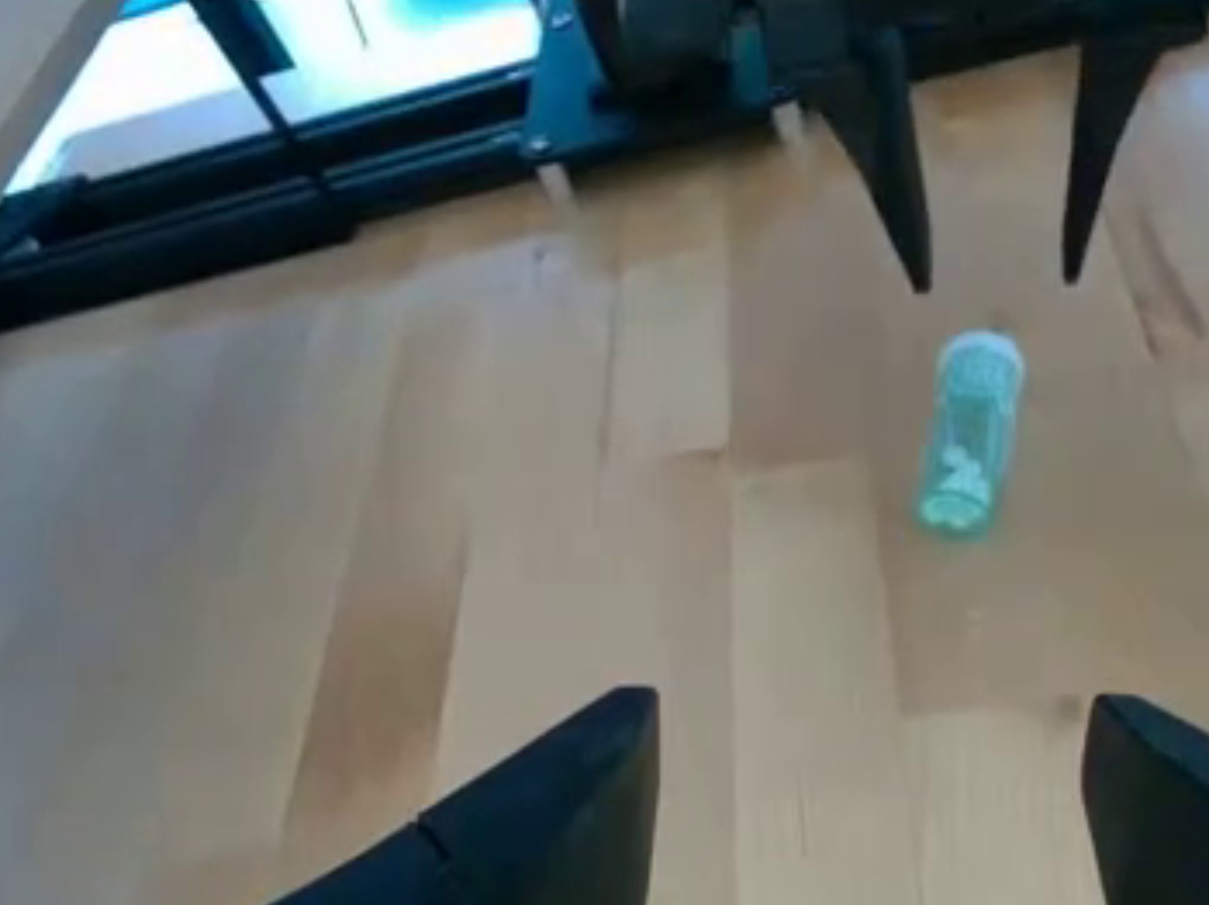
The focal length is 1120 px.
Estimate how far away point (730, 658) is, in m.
0.332
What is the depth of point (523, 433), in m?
0.413
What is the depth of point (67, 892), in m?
0.342
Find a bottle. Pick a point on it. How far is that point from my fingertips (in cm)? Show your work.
Where the fingertips would meet: pixel (880, 747), depth: about 11.0 cm
Bottle: pixel (972, 436), depth: about 34.1 cm
Ahead = object depth - fingertip depth = 34.1 - 11.0 = 23.1 cm
Right of the fingertips: about 4.9 cm
Down from the fingertips: about -5.4 cm
Distance = sqrt(ahead^2 + right^2 + down^2) = sqrt(23.1^2 + 4.9^2 + (-5.4)^2) = 24.2 cm
